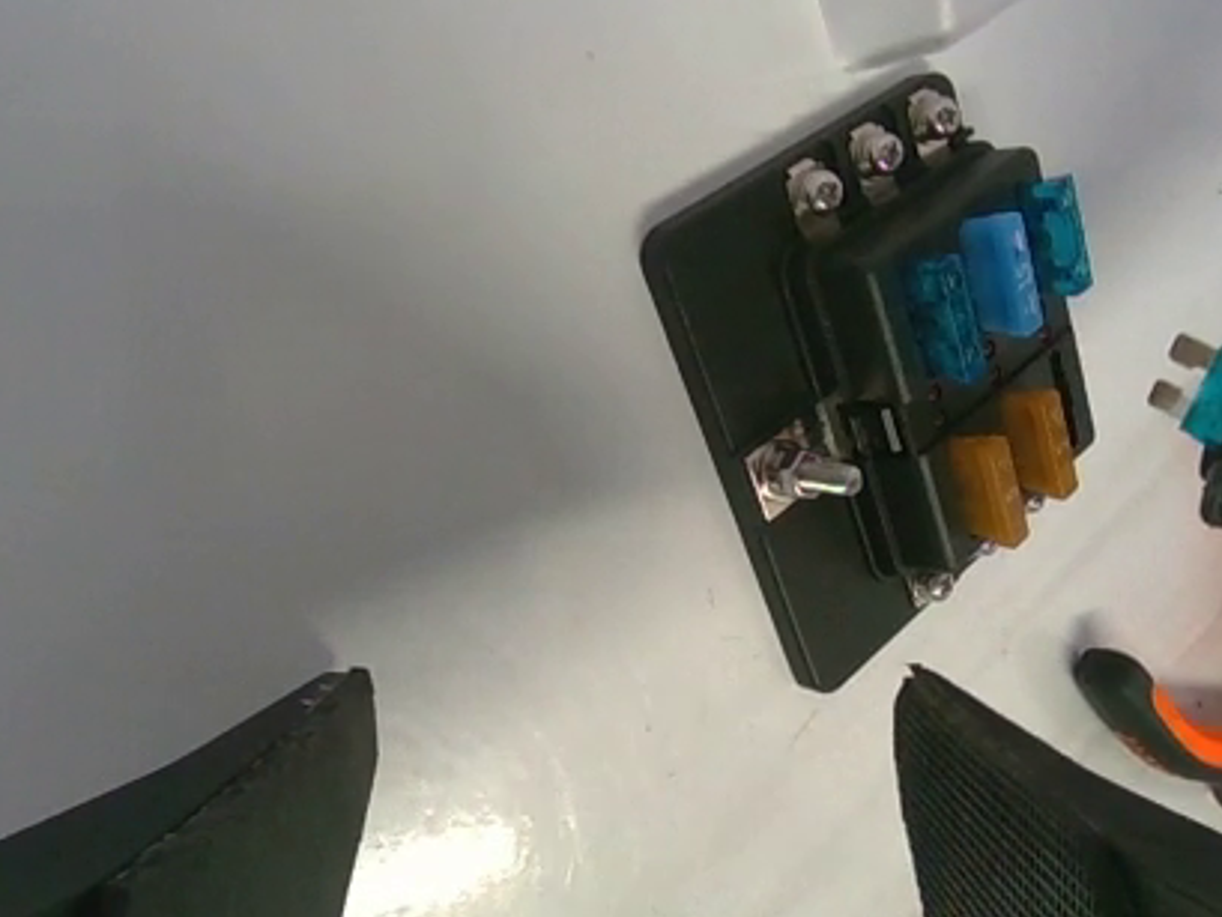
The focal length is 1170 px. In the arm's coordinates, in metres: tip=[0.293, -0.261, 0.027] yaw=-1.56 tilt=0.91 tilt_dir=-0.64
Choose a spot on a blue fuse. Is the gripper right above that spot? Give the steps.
Blue fuse: at (999, 258)
Going straight down, the gripper lands at: (492, 647)
Error right in the image ≈ 0.075 m
Error up in the image ≈ 0.055 m
Image right, in the arm's axes = (cos(yaw), sin(yaw)) = (cos(-1.56), sin(-1.56)) = (0.011, -1.000)
Image up, in the arm's axes = (-sin(yaw), cos(yaw)) = (1.000, 0.011)
Move = error right × image right + error up × image up = 0.075 × (0.011, -1.000) + 0.055 × (1.000, 0.011) = (0.056, -0.074) m
Goal = tip + move = (0.293, -0.261) + (0.056, -0.074) = (0.349, -0.335) m
Length of the move = √(0.056² + (-0.074)²) = 0.093 m
Lined up (within 0.02 m)? 0.093 ≥ 0.02, so no
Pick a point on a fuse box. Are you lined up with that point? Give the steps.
Fuse box: at (864, 294)
Going straight down, the gripper lands at: (492, 647)
Error right in the image ≈ 0.055 m
Error up in the image ≈ 0.049 m
Image right, in the arm's axes = (cos(yaw), sin(yaw)) = (cos(-1.56), sin(-1.56)) = (0.011, -1.000)
Image up, in the arm's axes = (-sin(yaw), cos(yaw)) = (1.000, 0.011)
Move = error right × image right + error up × image up = 0.055 × (0.011, -1.000) + 0.049 × (1.000, 0.011) = (0.050, -0.054) m
Goal = tip + move = (0.293, -0.261) + (0.050, -0.054) = (0.343, -0.315) m
Length of the move = √(0.050² + (-0.054)²) = 0.074 m
Lined up (within 0.02 m)? 0.074 ≥ 0.02, so no
